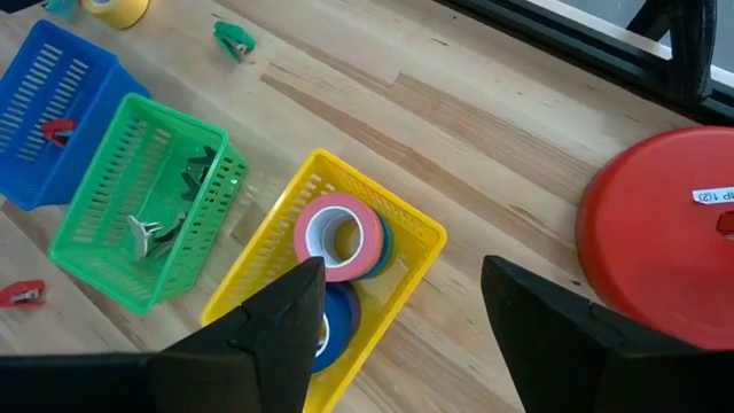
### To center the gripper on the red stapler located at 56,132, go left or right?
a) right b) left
b)

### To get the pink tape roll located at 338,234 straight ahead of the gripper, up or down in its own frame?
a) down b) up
a)

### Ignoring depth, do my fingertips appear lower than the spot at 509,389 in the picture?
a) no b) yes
a)

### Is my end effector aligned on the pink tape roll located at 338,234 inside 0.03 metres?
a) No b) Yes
a)

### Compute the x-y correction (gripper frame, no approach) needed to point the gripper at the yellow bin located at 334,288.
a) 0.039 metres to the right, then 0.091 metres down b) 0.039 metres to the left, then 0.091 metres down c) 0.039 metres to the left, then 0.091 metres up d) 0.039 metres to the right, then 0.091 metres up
b)

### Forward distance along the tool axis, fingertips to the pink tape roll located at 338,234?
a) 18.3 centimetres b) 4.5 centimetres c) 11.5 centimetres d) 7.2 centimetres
a)

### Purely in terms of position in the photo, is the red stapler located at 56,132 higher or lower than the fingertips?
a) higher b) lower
a)

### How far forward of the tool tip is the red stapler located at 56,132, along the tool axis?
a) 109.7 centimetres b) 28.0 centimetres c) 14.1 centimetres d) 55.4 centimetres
b)

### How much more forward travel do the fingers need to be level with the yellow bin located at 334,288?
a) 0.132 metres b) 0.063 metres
a)

